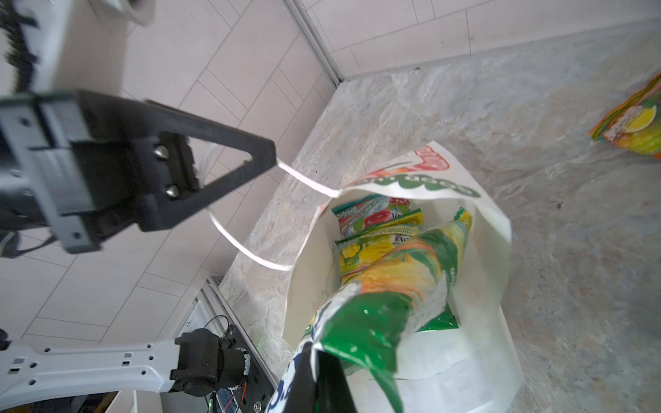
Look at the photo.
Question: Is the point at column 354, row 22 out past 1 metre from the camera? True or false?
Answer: false

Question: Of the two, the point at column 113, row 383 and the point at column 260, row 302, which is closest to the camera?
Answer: point at column 113, row 383

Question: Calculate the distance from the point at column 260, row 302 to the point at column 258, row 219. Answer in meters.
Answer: 0.295

